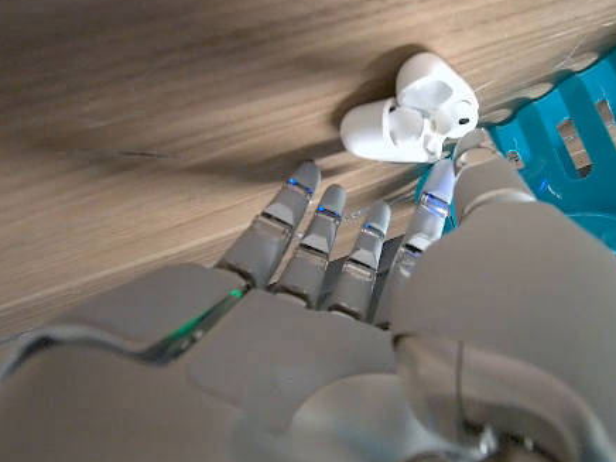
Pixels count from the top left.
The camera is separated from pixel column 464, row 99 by 0.117 meters.
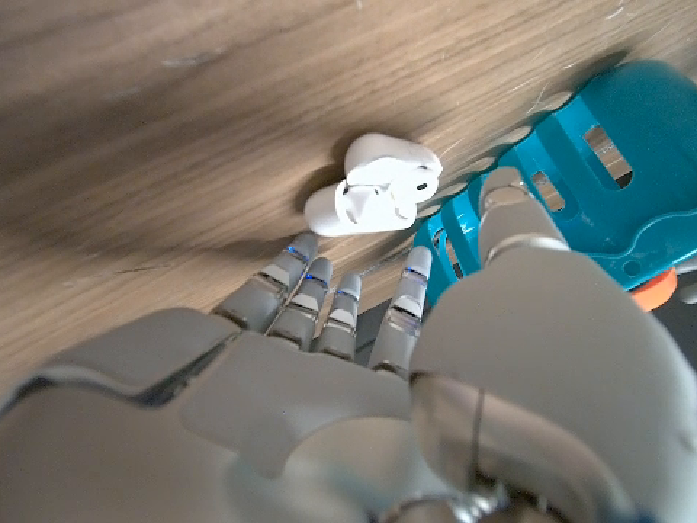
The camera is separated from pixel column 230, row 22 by 0.057 meters.
